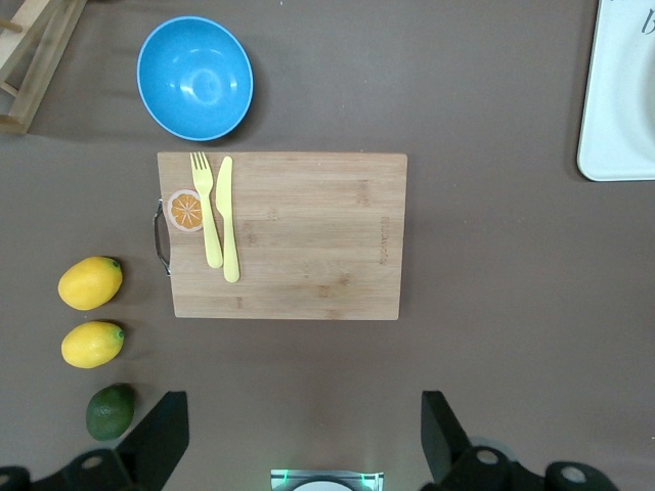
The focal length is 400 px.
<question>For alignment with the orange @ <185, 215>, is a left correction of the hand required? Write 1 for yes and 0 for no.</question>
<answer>1</answer>
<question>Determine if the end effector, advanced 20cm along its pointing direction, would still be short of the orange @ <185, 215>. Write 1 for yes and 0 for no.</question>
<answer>1</answer>
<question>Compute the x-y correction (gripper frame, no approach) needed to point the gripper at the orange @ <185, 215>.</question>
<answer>left 18.6cm; up 7.6cm</answer>
